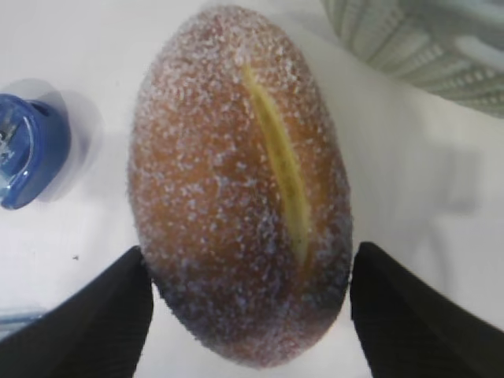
* **distance, fingertips to the bread located at column 237, row 181 (millimeters):** 36
